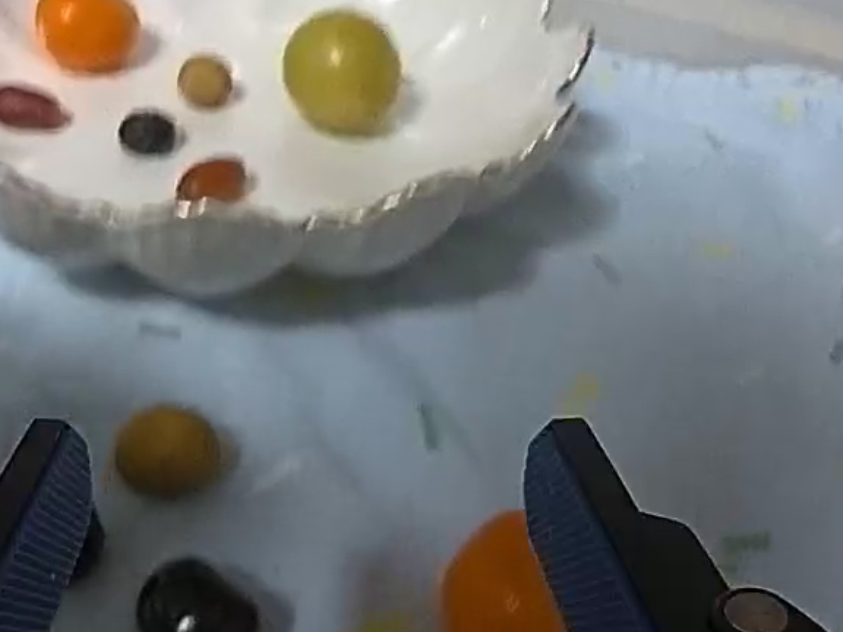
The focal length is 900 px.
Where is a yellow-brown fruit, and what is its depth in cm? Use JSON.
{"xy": [167, 449], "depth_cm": 22.4}
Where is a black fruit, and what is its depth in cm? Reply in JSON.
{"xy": [195, 616], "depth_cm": 18.4}
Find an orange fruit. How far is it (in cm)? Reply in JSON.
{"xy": [499, 600], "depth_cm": 18.6}
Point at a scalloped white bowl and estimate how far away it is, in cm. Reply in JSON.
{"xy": [214, 76], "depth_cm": 36.7}
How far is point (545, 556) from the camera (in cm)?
10.8
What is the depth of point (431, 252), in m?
0.321
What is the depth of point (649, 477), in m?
0.243
